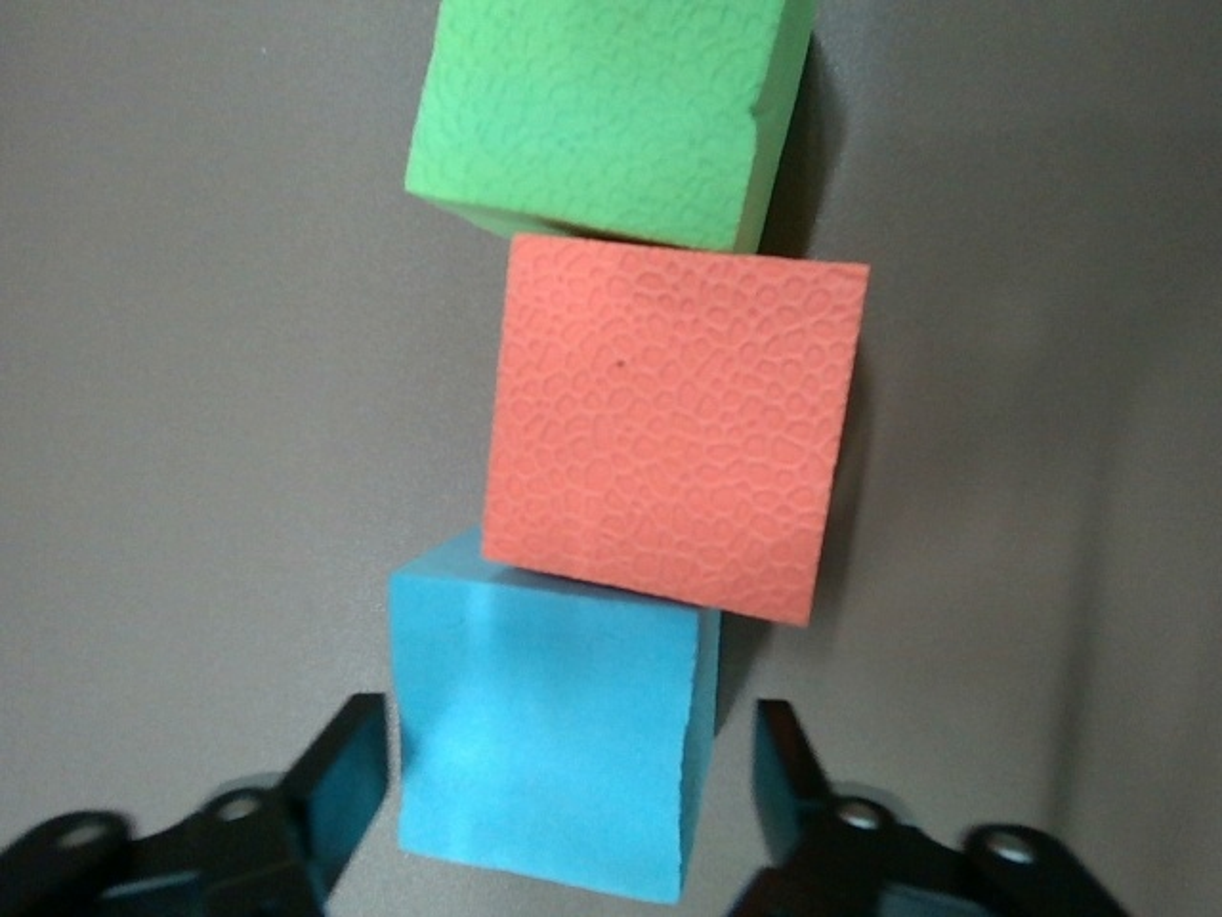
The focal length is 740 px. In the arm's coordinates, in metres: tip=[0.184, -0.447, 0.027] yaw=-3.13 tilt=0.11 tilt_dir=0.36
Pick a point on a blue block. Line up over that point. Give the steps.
Blue block: pixel (558, 698)
Where the gripper would land: (570, 746)
Error right in the picture ≈ 0.002 m
Error up in the picture ≈ 0.022 m
Picture right, in the arm's axes = (cos(yaw), sin(yaw)) = (cos(-3.13), sin(-3.13)) = (-1.000, -0.012)
Picture up, in the arm's axes = (-sin(yaw), cos(yaw)) = (0.012, -1.000)
Move = error right × picture right + error up × picture up = 0.002 × (-1.000, -0.012) + 0.022 × (0.012, -1.000) = (-0.002, -0.022) m
New position = tip + move = (0.184, -0.447) + (-0.002, -0.022) = (0.182, -0.469) m
Distance to move = √((-0.002)² + (-0.022)²) = 0.022 m
Lined up to begin with (within 0.02 m)? 0.022 ≥ 0.02, so no
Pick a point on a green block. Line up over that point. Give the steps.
Green block: pixel (631, 119)
Where the gripper would land: (570, 746)
Error right in the picture ≈ 0.018 m
Error up in the picture ≈ 0.124 m
Picture right, in the arm's axes = (cos(yaw), sin(yaw)) = (cos(-3.13), sin(-3.13)) = (-1.000, -0.012)
Picture up, in the arm's axes = (-sin(yaw), cos(yaw)) = (0.012, -1.000)
Move = error right × picture right + error up × picture up = 0.018 × (-1.000, -0.012) + 0.124 × (0.012, -1.000) = (-0.017, -0.124) m
New position = tip + move = (0.184, -0.447) + (-0.017, -0.124) = (0.167, -0.571) m
Distance to move = √((-0.017)² + (-0.124)²) = 0.125 m
Lined up to begin with (within 0.02 m)? 0.125 ≥ 0.02, so no
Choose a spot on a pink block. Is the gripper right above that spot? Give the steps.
Pink block: pixel (673, 390)
Where the gripper would land: (570, 746)
Error right in the picture ≈ 0.024 m
Error up in the picture ≈ 0.079 m
Picture right, in the arm's axes = (cos(yaw), sin(yaw)) = (cos(-3.13), sin(-3.13)) = (-1.000, -0.012)
Picture up, in the arm's axes = (-sin(yaw), cos(yaw)) = (0.012, -1.000)
Move = error right × picture right + error up × picture up = 0.024 × (-1.000, -0.012) + 0.079 × (0.012, -1.000) = (-0.023, -0.079) m
New position = tip + move = (0.184, -0.447) + (-0.023, -0.079) = (0.161, -0.526) m
Distance to move = √((-0.023)² + (-0.079)²) = 0.082 m
Lined up (within 0.02 m)? 0.082 ≥ 0.02, so no
